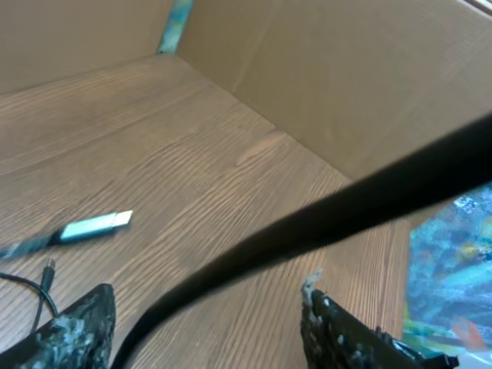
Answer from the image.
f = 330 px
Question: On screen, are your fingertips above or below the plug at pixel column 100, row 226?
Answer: below

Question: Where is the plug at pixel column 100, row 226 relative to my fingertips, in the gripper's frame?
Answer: 164 mm to the left, then 195 mm down, then 339 mm forward

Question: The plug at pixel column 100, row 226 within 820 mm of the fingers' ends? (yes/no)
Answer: yes

